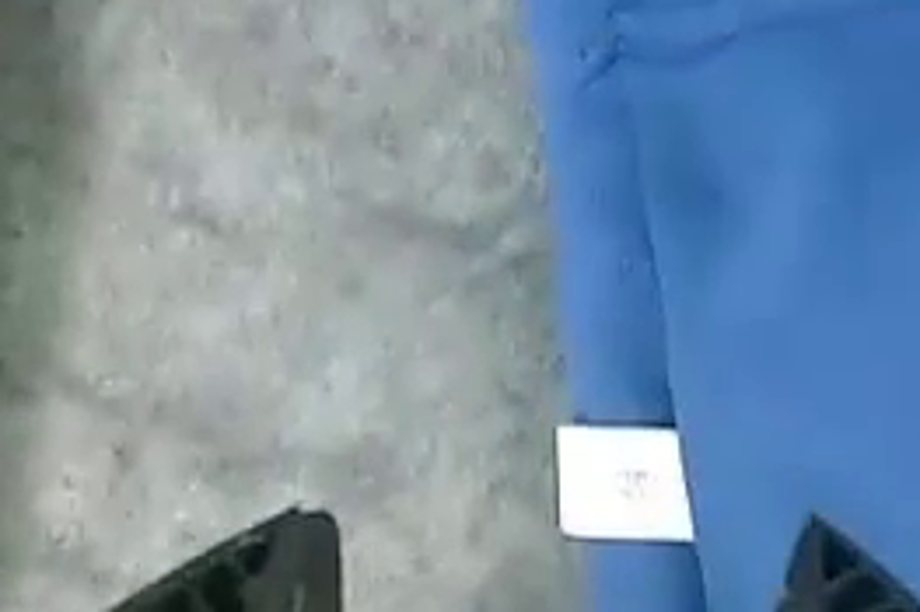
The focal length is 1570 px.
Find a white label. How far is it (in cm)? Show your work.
Location: (617, 477)
Edges: (561, 484), (683, 484)
Size in the image = 683 - 561 = 122 px
Actual size: about 1.5 cm
Depth = focal length * actual size / size in the image = 1570 * 1.5 / 122 = 19.3 cm
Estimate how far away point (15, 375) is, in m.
0.205
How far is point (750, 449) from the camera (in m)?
0.195
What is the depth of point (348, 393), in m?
0.209
